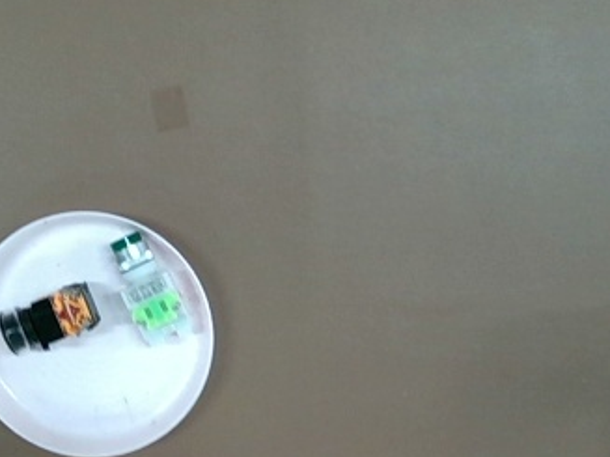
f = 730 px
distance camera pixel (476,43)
Depth: 56.0 cm.
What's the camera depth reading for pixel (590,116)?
Around 57.3 cm.
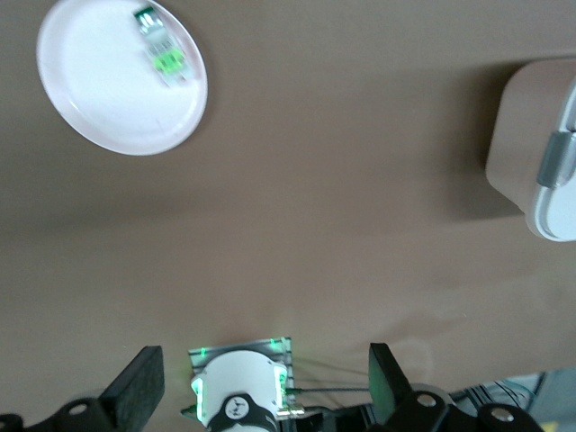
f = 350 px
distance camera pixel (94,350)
Depth: 61.5 cm.
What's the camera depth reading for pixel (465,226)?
Around 61.9 cm.
